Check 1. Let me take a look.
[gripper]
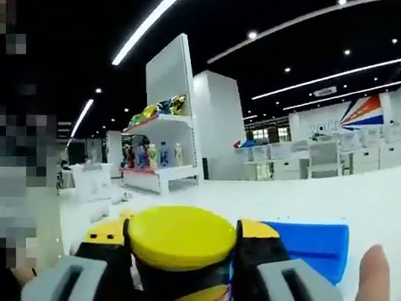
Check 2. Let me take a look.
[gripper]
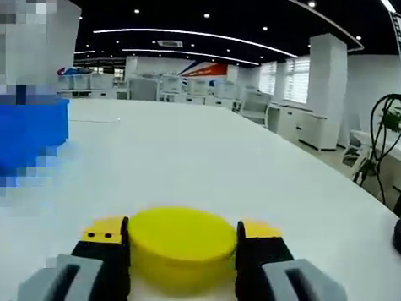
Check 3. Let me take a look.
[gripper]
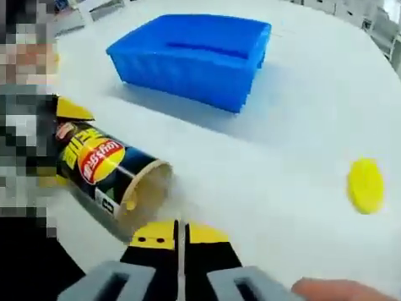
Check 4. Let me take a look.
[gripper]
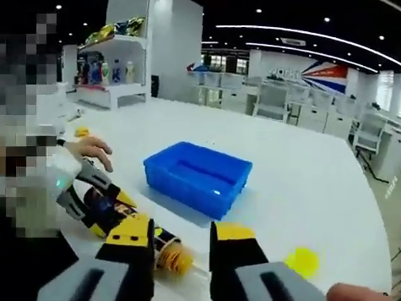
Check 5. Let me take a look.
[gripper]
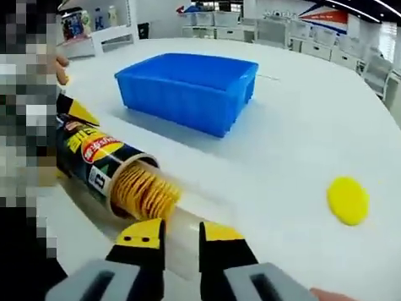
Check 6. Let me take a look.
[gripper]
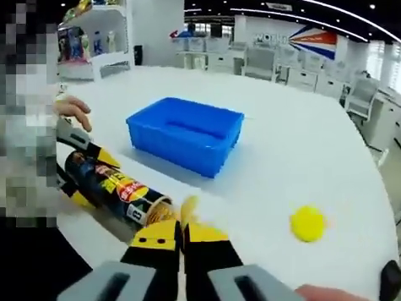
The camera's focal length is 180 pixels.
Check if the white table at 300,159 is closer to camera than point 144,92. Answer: yes
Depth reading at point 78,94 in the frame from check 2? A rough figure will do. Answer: 7 feet
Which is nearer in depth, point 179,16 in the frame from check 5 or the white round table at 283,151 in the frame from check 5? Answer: the white round table at 283,151 in the frame from check 5
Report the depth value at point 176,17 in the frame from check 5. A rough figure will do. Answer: 8 feet
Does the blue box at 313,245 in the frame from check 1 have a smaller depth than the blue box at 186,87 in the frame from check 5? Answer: no
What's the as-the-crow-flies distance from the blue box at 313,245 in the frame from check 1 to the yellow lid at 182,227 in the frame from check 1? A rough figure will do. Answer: 1 foot
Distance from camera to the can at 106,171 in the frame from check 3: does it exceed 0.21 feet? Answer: yes
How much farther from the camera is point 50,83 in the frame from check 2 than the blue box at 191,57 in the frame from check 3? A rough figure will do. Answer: 6 feet
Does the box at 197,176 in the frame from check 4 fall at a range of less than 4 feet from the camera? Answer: yes
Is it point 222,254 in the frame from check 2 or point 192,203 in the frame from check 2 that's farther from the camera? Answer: point 192,203 in the frame from check 2
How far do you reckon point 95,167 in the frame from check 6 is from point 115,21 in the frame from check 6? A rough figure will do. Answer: 4 feet
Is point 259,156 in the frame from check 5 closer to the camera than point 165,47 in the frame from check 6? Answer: yes
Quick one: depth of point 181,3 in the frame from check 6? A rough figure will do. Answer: 9 feet
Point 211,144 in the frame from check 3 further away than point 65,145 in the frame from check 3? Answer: yes
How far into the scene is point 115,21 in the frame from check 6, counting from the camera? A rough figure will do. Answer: 3 feet
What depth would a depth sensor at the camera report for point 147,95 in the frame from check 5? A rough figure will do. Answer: 1 foot
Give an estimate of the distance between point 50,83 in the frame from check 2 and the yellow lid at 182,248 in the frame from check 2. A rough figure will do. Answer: 10 feet
